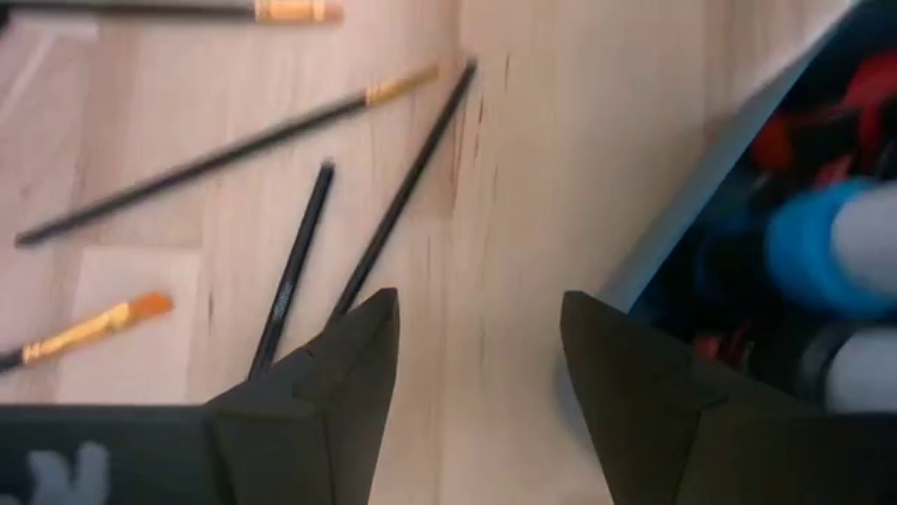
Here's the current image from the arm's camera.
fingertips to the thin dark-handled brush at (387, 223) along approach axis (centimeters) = 7.3
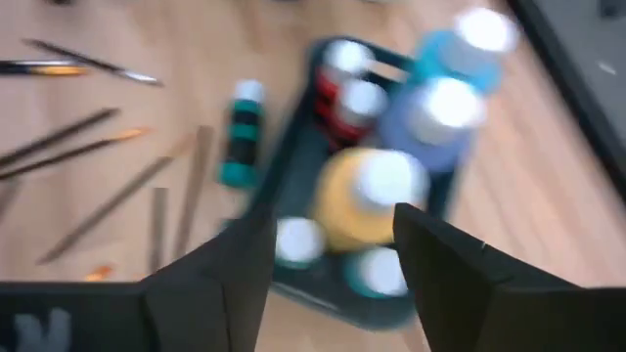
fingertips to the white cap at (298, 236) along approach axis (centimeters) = 7.2
